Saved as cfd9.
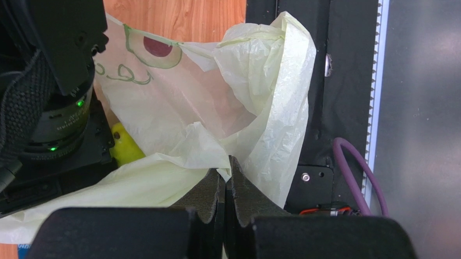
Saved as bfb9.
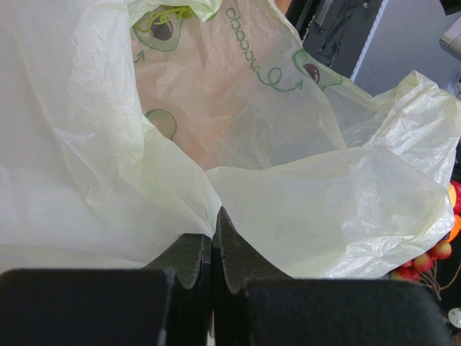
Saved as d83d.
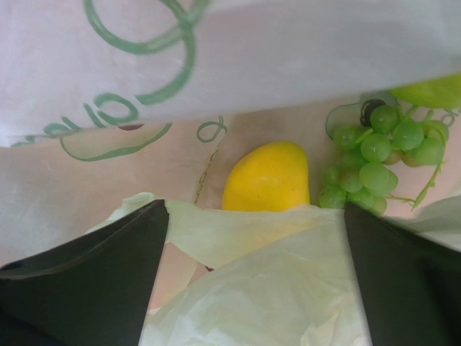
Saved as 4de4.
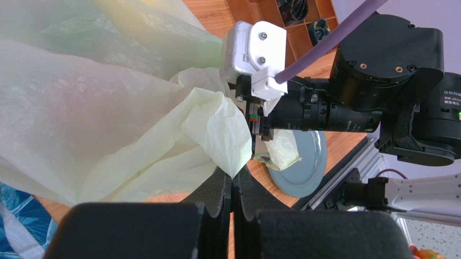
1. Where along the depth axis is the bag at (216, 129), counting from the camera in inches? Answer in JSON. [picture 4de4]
{"value_in": 4.7}
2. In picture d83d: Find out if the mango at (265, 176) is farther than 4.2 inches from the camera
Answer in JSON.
{"value": true}
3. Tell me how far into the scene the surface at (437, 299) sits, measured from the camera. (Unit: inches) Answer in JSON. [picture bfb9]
{"value_in": 26.6}
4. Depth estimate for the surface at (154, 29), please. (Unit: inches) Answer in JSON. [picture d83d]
{"value_in": 6.7}
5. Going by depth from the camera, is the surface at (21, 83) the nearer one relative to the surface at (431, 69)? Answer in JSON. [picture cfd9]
{"value": true}
